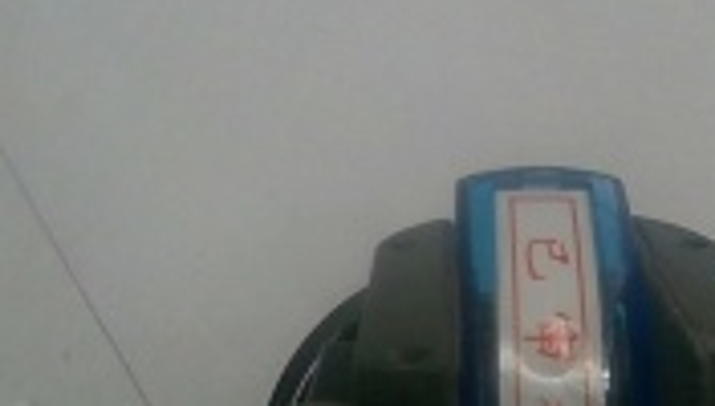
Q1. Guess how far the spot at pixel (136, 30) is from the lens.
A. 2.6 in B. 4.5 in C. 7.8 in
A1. C

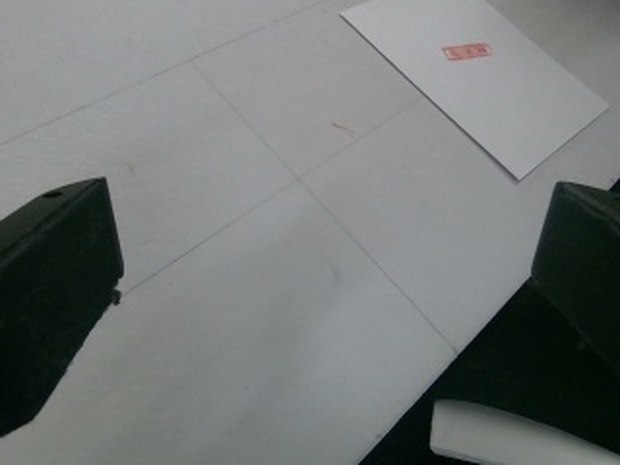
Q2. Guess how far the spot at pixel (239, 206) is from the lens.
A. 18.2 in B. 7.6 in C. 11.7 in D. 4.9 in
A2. B

